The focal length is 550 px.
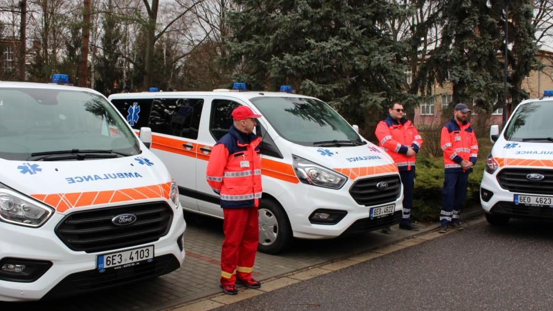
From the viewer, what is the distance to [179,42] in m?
32.0

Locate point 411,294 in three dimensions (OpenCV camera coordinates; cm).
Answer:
(130, 133, 530)

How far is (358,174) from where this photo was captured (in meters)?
6.44

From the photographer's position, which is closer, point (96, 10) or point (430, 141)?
point (430, 141)

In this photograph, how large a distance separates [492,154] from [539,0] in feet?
82.6

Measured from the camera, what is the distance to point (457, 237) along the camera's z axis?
7.82 meters

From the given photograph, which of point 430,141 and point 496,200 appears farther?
point 430,141

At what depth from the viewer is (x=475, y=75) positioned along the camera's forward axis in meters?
20.4

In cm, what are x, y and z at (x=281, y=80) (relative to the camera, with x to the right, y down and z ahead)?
(14, -202, 1480)

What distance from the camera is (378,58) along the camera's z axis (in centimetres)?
1432

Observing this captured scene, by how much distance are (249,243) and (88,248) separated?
169cm

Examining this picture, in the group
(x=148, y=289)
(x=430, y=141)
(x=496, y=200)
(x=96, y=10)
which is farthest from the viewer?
(x=96, y=10)

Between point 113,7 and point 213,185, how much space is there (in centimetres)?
2312

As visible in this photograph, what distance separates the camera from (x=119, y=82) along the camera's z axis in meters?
29.0

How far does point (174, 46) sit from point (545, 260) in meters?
28.5

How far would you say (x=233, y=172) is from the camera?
5.16 m

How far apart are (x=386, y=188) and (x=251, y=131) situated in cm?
226

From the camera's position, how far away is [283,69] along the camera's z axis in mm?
14592

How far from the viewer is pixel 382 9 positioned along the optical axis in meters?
14.9

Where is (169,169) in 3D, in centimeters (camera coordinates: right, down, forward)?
(-155, 21, 791)

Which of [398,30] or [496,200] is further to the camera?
[398,30]

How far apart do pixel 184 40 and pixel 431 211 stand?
25995 millimetres

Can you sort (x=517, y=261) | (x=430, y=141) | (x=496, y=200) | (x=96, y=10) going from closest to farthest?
(x=517, y=261) → (x=496, y=200) → (x=430, y=141) → (x=96, y=10)
